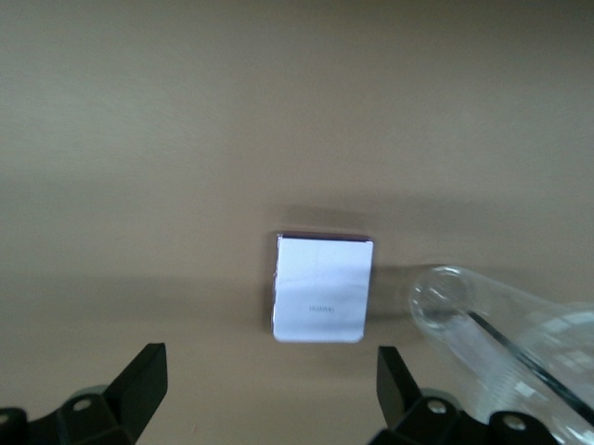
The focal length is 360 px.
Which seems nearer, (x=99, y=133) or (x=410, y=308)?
(x=99, y=133)

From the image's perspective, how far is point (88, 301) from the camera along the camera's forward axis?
282 millimetres

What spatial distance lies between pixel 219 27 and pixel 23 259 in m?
0.23

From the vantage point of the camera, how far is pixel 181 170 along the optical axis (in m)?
0.27

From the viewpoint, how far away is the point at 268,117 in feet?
0.88

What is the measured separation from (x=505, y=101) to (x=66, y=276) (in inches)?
14.53

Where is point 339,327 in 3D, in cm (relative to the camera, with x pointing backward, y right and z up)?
(-29.0, 3.2, -8.4)

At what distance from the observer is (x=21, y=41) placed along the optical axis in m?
0.25

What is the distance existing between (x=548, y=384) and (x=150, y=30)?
0.32 metres

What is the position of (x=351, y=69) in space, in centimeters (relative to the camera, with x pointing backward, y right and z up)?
(-26.6, 3.9, 11.5)

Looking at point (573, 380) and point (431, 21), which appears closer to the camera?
point (573, 380)

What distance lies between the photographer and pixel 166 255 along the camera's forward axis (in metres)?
0.28

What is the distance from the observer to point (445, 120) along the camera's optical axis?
10.94 inches

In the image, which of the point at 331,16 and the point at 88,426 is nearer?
the point at 88,426

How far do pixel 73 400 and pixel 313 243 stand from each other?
0.19m

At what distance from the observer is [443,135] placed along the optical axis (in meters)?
0.28

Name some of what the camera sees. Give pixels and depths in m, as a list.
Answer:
- phone (323, 288): 0.283 m

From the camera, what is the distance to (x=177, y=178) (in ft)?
0.89
